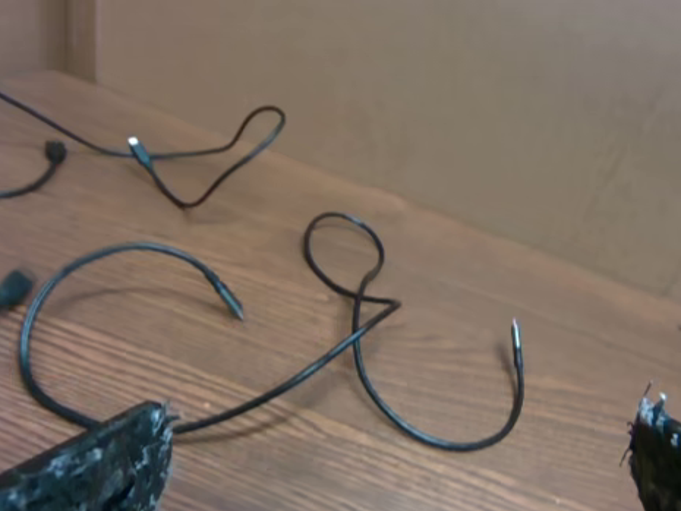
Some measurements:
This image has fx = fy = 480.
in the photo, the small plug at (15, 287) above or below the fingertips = Above.
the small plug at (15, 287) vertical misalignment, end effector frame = Down by 2.9 inches.
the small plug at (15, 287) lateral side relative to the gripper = Left.
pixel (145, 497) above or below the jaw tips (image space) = Below.
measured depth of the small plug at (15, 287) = 11.9 inches.
